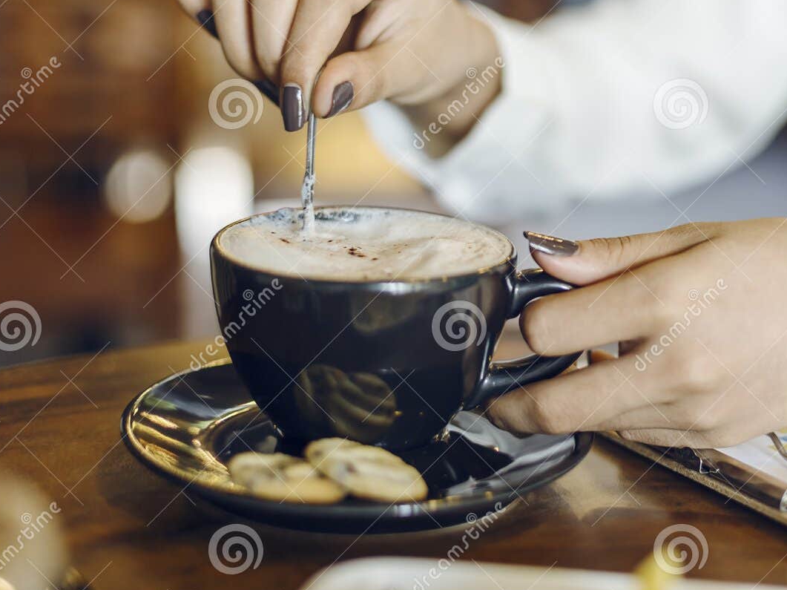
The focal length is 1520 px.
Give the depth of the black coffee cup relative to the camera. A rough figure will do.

About 49 cm.

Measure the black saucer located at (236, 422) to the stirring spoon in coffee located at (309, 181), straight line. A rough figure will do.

About 9 cm.

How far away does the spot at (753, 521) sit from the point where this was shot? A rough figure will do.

About 49 cm.

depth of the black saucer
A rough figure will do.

About 53 cm.

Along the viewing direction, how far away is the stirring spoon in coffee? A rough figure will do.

About 56 cm.

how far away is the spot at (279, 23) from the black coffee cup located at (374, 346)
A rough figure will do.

About 17 cm.

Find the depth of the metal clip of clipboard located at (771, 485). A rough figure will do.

About 50 cm.

